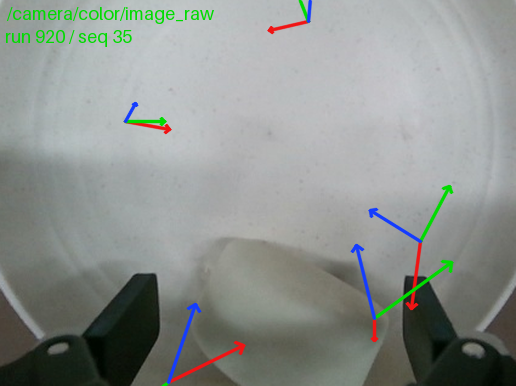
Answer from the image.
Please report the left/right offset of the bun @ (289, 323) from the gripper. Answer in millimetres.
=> right 4
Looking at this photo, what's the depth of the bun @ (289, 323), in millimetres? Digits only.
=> 143
